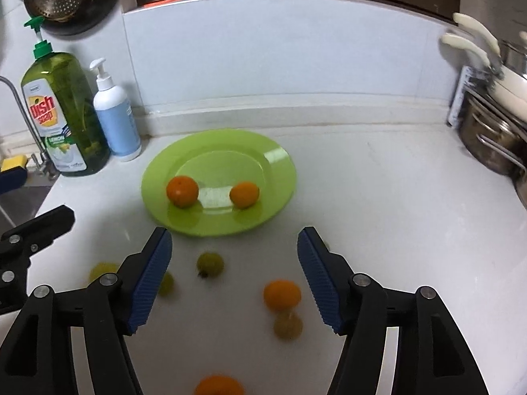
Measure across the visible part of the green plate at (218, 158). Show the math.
Actual size ≈ 21.7 cm
Edge pixels: (141, 190), (295, 175)
Size in pixels = √((295 - 141)² + (190 - 175)²) = 155 px
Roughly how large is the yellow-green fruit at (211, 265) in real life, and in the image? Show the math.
Actual size ≈ 2.8 cm
Edge pixels: (196, 265), (224, 265)
Size in pixels = 224 - 196 = 28 px
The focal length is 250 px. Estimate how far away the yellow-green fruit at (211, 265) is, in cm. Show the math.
Depth = focal length × actual size / size in pixels = 250 × 2.8 / 28 = 25.0 cm
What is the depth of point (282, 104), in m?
0.445
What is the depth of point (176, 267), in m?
0.257
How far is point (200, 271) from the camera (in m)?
0.234
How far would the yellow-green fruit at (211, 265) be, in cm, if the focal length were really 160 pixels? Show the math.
Depth = focal length × actual size / size in pixels = 160 × 2.8 / 28 = 16.0 cm
